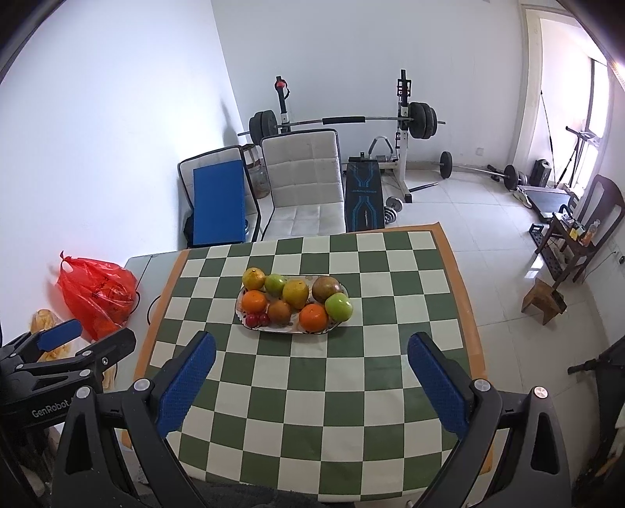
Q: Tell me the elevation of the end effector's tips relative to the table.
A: 378 millimetres
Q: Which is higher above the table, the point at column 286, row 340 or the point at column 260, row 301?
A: the point at column 260, row 301
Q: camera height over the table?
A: 500 millimetres
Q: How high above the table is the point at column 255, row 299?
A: 56 millimetres
